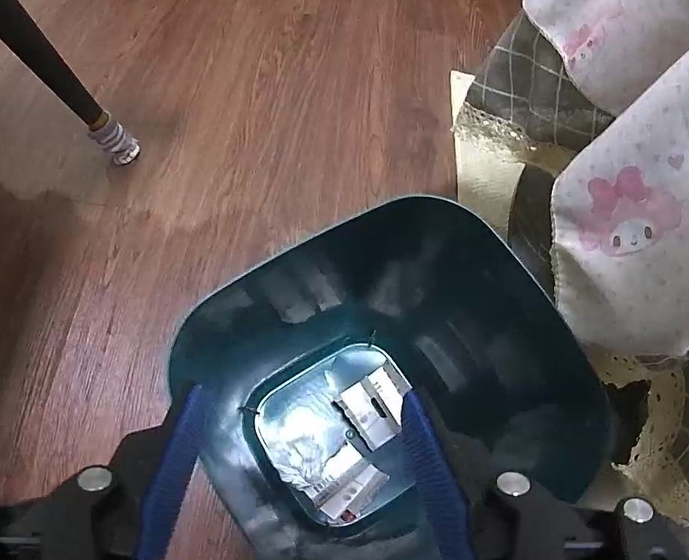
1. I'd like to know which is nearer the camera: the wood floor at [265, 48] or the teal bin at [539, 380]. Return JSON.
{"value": "teal bin"}
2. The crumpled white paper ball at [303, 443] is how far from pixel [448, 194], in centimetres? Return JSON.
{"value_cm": 38.9}
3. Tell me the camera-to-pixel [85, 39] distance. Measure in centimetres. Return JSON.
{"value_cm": 71.4}
